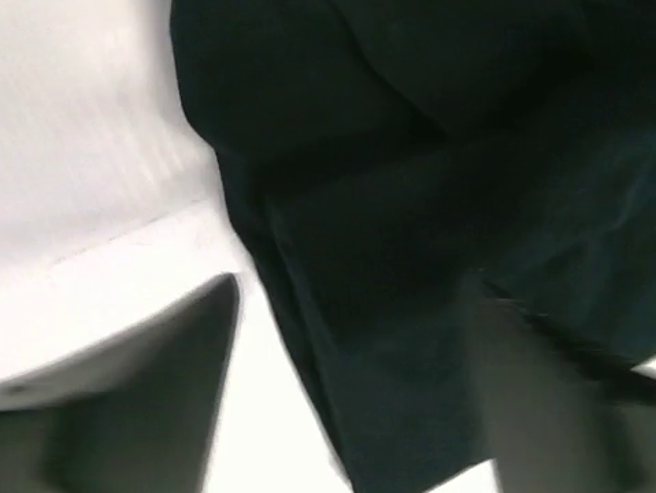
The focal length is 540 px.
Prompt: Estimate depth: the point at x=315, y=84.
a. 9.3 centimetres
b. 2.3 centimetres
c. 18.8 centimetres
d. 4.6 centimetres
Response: c. 18.8 centimetres

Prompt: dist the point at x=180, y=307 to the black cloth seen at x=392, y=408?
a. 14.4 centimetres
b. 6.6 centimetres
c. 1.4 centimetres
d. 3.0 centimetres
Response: a. 14.4 centimetres

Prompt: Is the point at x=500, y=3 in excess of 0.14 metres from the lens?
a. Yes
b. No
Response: a. Yes

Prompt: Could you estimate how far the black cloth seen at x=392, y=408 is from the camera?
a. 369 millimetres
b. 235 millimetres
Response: b. 235 millimetres

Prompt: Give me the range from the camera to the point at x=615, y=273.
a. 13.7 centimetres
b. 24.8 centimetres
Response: b. 24.8 centimetres

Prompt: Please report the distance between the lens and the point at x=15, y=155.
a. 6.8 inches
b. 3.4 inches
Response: a. 6.8 inches

